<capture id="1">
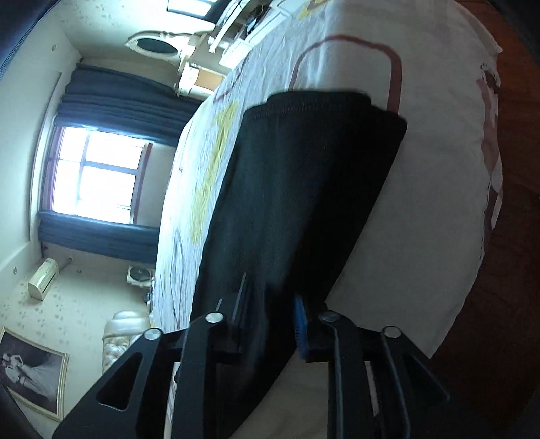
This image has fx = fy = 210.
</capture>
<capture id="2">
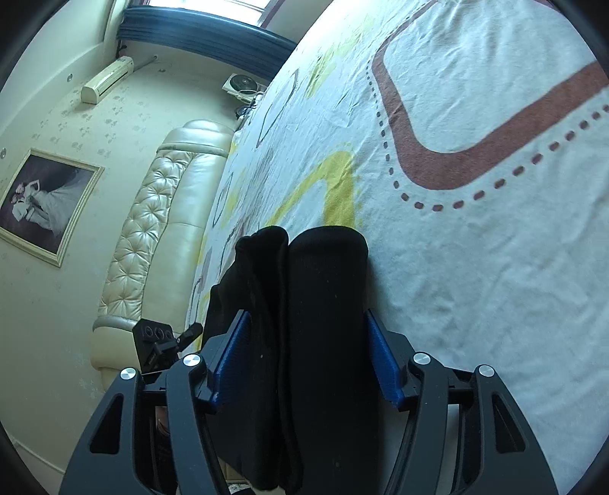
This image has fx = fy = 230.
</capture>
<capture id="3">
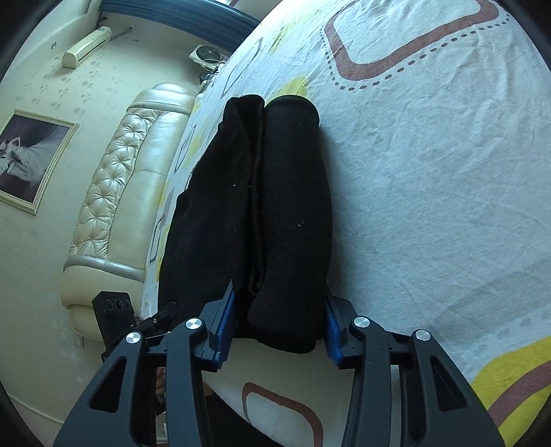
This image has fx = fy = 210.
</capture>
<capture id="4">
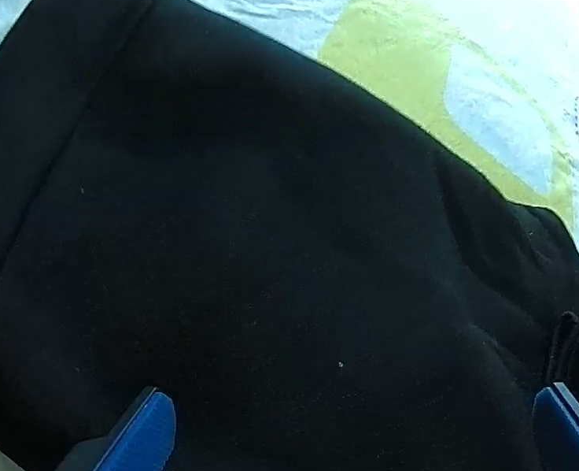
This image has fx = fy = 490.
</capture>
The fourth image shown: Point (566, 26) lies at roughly 59.6 cm from the camera.
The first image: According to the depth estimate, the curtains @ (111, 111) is 189.6 cm from the camera.
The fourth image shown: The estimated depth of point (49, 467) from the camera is 10.6 cm.
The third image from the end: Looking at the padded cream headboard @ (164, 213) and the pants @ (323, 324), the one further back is the padded cream headboard.
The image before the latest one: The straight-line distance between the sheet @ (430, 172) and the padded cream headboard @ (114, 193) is 137.2 cm.
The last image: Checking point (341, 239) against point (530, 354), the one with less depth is point (341, 239).
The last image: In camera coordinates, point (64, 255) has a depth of 12.0 cm.
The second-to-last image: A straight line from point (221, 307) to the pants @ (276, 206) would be 5.1 cm long.
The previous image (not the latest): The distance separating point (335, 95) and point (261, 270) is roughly 15.0 cm.
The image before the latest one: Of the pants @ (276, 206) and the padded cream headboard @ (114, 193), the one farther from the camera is the padded cream headboard.
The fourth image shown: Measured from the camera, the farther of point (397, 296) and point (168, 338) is point (397, 296).
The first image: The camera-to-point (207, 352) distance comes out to 5.5 cm.
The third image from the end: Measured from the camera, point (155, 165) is 127.4 cm away.
